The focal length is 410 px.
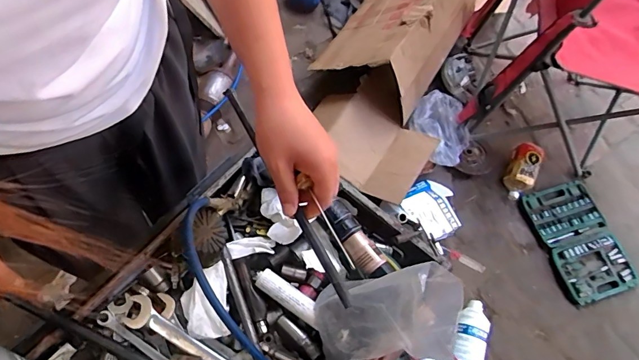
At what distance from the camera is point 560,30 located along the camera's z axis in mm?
1151

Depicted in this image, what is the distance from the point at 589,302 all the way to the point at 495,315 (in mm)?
312

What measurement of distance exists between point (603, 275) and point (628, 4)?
905mm

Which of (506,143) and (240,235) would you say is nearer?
(240,235)

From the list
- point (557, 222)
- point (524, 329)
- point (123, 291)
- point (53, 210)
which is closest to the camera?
point (53, 210)

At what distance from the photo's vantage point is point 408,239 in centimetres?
63.4

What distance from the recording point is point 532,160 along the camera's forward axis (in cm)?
153.9

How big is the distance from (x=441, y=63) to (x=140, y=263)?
1.365 meters

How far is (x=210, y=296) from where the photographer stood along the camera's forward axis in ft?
1.556

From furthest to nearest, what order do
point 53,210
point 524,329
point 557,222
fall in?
1. point 557,222
2. point 524,329
3. point 53,210

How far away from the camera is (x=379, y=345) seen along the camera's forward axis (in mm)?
528

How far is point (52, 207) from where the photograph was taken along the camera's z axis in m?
0.493

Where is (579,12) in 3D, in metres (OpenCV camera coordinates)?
(0.623, -0.406, 1.122)

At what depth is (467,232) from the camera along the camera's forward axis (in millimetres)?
1523

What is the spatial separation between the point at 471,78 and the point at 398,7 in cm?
42.2

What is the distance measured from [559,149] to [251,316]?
1.398 m

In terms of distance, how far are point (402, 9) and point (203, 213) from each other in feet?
3.803

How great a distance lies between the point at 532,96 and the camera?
5.807 feet

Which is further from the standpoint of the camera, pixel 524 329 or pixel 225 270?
pixel 524 329

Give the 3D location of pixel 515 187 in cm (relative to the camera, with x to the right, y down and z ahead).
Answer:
(67.0, 3.2, 154.5)

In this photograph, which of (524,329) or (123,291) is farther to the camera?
(524,329)

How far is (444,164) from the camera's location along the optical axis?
148.3 centimetres

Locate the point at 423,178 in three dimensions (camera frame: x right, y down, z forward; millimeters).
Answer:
(339, 0, 1450)
